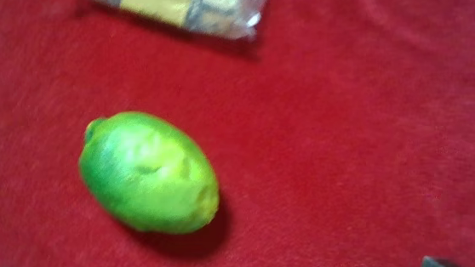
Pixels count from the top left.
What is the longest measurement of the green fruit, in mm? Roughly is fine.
I'd say 89 millimeters.

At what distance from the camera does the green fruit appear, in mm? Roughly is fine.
Roughly 278 millimeters from the viewpoint.

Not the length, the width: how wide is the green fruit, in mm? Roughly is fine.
Roughly 60 millimeters.

